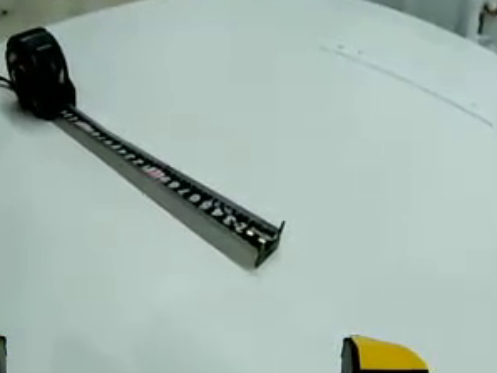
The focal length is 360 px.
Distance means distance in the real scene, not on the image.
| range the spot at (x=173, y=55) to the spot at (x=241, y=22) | 7.1 in |
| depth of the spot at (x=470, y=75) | 18.9 in |
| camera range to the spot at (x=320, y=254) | 8.3 in |
